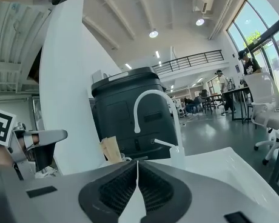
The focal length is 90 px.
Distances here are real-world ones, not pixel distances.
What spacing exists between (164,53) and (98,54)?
4.35 m

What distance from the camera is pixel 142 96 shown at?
383 millimetres

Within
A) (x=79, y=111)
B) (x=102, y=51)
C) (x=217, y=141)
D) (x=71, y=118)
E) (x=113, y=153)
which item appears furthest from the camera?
(x=102, y=51)

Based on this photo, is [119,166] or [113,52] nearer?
[119,166]

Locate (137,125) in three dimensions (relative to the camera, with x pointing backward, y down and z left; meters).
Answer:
(-0.441, 0.067, 0.010)

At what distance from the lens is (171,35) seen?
4360 millimetres

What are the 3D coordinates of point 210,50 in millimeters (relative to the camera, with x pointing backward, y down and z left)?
(-4211, -3813, -4378)

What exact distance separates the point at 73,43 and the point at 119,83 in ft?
1.57

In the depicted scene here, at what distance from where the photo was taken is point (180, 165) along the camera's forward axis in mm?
308

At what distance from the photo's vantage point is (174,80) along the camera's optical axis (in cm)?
520.0

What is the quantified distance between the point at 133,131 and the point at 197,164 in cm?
40.8

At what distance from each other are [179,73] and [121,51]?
390.3cm

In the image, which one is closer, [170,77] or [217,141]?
[217,141]

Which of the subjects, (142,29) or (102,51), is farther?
(142,29)

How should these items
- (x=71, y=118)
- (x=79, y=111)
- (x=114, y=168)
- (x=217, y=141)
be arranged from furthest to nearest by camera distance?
(x=217, y=141), (x=79, y=111), (x=71, y=118), (x=114, y=168)

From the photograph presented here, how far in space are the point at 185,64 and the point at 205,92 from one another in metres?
2.44

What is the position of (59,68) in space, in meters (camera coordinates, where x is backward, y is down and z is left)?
(-0.386, -0.249, 0.452)

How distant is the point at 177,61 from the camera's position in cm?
497.1

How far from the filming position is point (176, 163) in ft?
1.03

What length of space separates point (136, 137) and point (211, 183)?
56.1cm

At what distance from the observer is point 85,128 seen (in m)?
0.50

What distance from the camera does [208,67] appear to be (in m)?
4.34

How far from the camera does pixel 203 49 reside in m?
4.30
